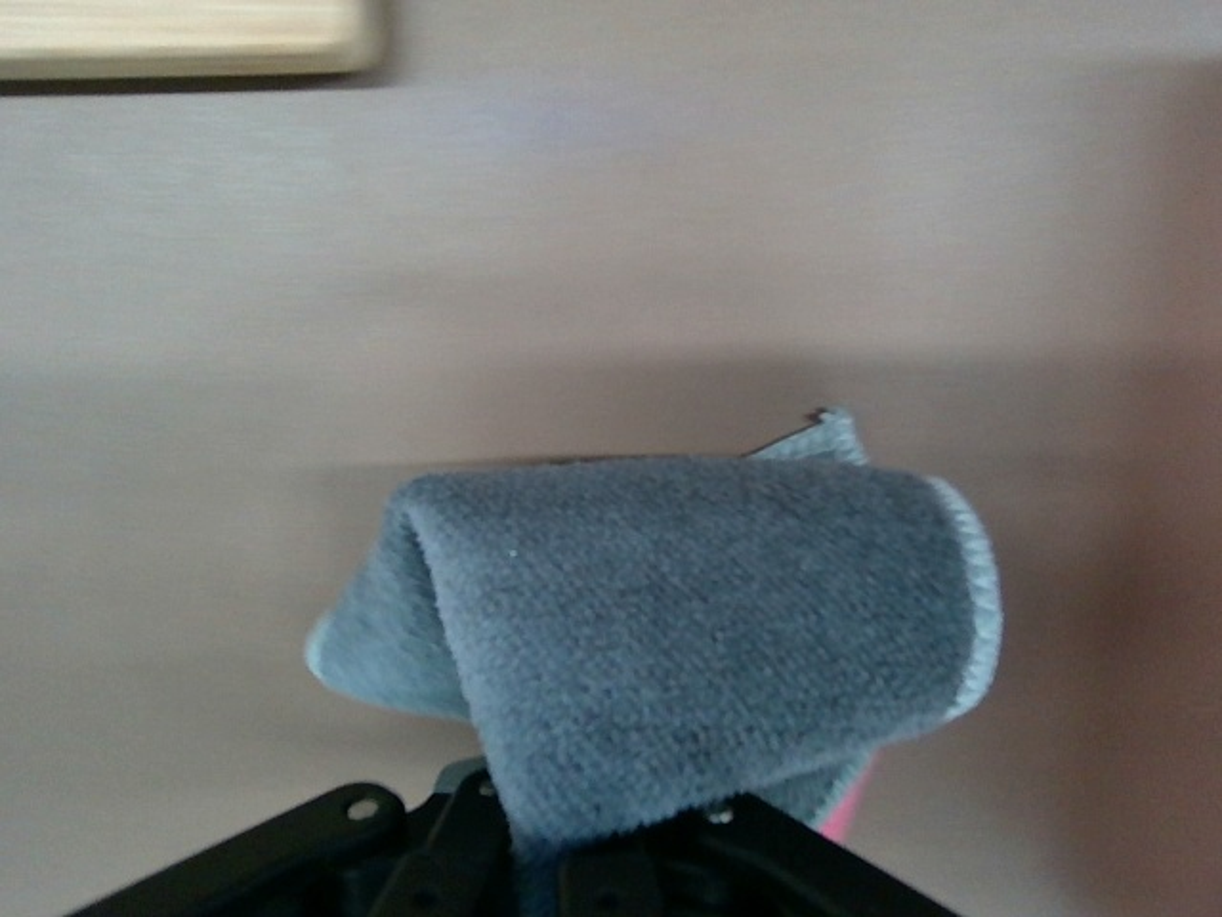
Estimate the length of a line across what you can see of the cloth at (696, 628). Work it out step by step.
Actual size ≈ 11.9 cm
Edge pixels: (418, 714), (988, 539)
Size in the image = sqrt((988 - 418)^2 + (714 - 539)^2) = 596 px
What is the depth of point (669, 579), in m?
0.116
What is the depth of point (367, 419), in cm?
17.1
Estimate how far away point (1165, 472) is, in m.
0.181
